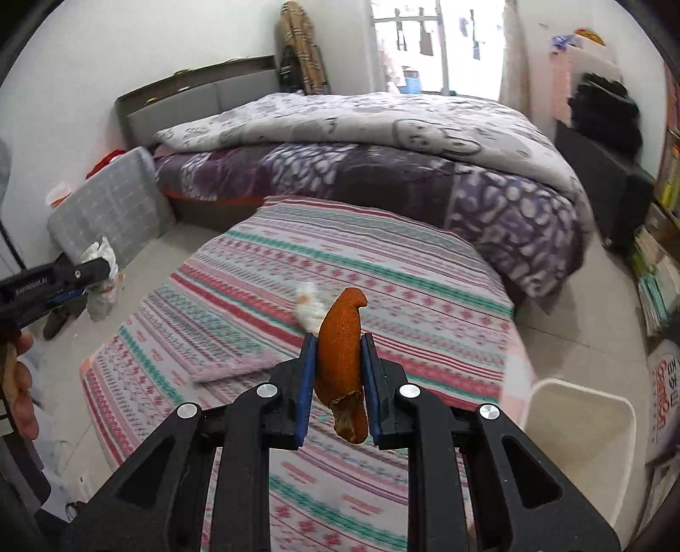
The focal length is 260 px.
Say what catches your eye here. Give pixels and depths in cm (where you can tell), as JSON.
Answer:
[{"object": "orange peel", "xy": [340, 340], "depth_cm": 12.1}, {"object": "white bin", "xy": [582, 442]}]

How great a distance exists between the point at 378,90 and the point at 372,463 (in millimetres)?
2811

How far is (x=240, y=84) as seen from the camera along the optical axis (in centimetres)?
157.3

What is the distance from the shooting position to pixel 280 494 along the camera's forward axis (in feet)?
0.620

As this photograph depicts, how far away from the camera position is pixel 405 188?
1.620ft

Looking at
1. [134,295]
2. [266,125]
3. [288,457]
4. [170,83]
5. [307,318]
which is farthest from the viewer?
[170,83]

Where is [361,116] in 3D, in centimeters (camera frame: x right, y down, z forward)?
(5.4, -42.4, 59.3)

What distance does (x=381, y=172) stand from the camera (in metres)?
0.513

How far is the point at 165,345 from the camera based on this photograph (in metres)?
0.337

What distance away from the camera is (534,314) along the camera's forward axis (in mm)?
578

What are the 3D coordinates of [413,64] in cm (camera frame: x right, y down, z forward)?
(69.5, -202.5, 180.0)

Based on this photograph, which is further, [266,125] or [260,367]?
[266,125]

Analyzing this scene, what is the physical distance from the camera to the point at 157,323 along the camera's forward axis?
0.371 metres

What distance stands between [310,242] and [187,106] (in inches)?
67.86

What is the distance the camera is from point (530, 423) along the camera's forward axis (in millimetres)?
206

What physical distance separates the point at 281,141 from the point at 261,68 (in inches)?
71.11

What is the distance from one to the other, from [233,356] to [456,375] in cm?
27.9

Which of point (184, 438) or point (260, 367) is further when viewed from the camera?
point (260, 367)
